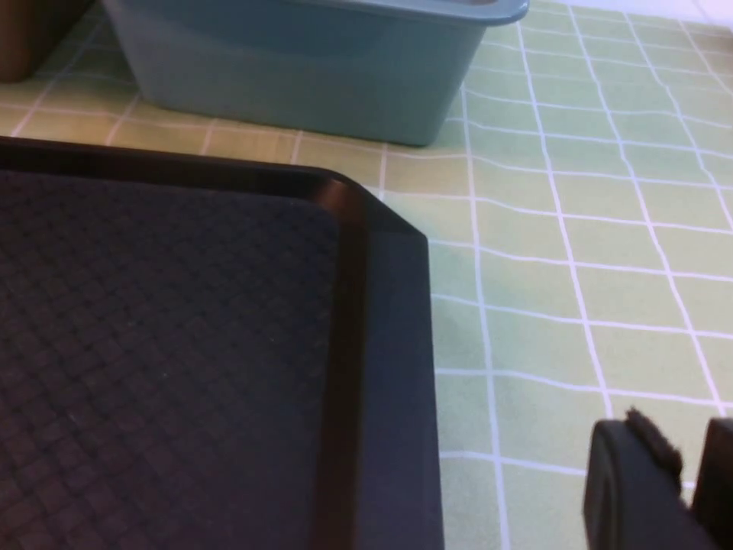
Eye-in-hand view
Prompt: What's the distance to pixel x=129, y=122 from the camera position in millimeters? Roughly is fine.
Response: around 350 millimeters

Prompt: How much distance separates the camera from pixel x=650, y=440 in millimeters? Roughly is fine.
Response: around 106 millimeters

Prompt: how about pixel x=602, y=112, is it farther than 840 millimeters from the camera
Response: no

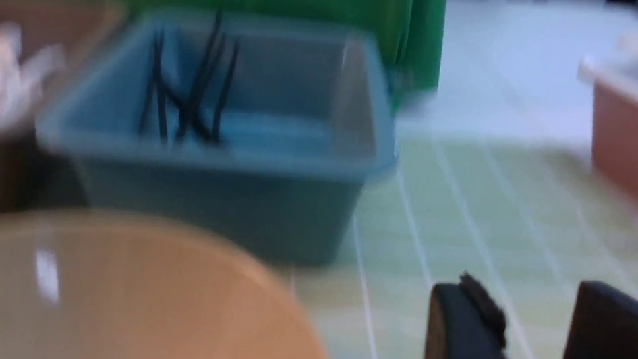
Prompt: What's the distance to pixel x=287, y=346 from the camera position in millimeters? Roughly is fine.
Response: around 242 millimeters

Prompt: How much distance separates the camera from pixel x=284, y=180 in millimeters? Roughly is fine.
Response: around 348 millimeters

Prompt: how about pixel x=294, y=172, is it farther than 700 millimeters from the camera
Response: no

